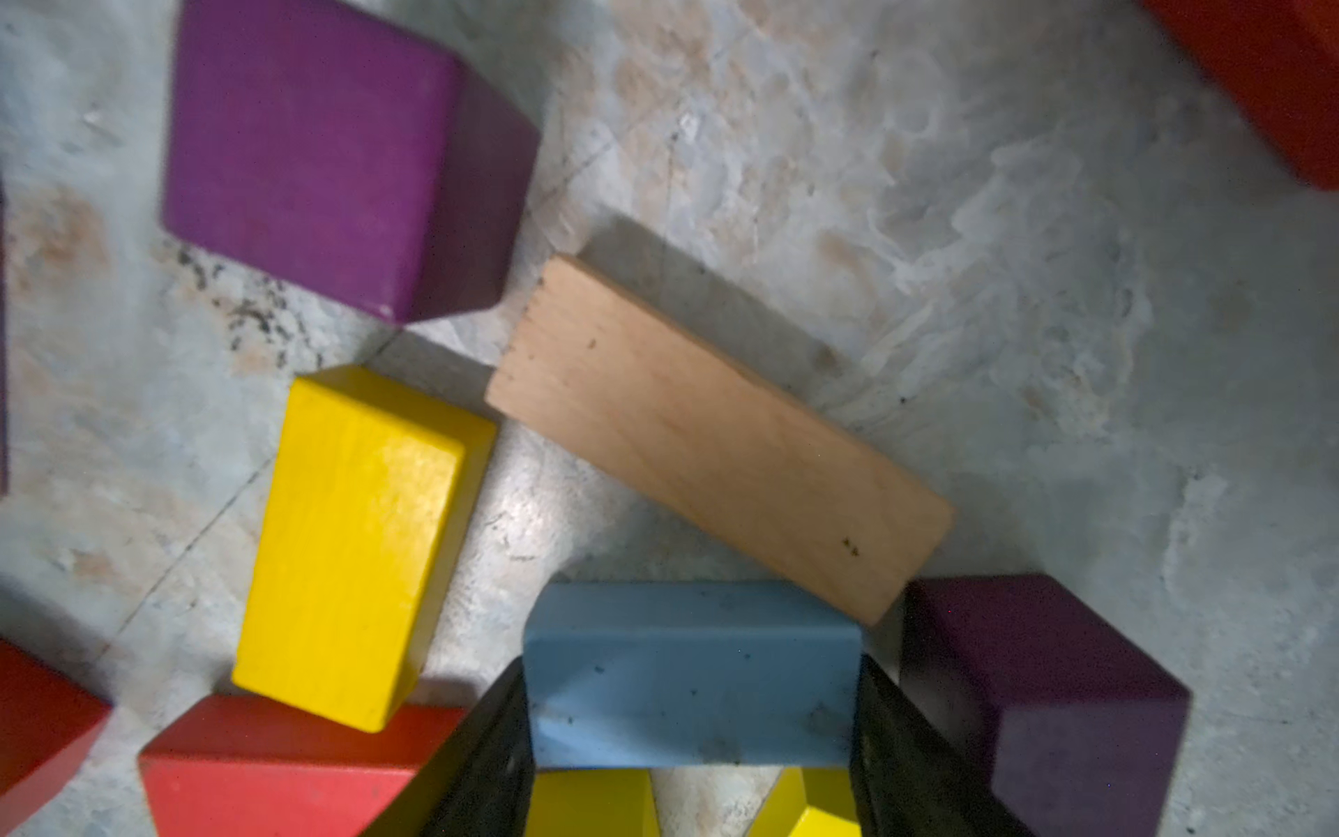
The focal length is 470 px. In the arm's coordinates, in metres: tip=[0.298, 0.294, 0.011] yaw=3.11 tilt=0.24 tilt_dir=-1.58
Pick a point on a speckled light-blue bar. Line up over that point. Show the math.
Speckled light-blue bar: at (690, 645)
Going straight down, the gripper lands at: (683, 681)
Gap right in the image: about 0.000 m
Gap up in the image: about 0.016 m
Image right, in the arm's axes = (cos(yaw), sin(yaw)) = (cos(3.11), sin(3.11)) = (-1.000, 0.032)
Image up, in the arm's axes = (-sin(yaw), cos(yaw)) = (-0.032, -1.000)
Move = gap right * image right + gap up * image up = 0.000 * (-1.000, 0.032) + 0.016 * (-0.032, -1.000) = (-0.001, -0.016) m
Goal = tip + move = (0.298, 0.294) + (-0.001, -0.016) = (0.297, 0.278) m
Distance to move = sqrt((-0.001)^2 + (-0.016)^2) = 0.016 m
Lined up already (within 0.02 m)? 0.016 < 0.02, so yes
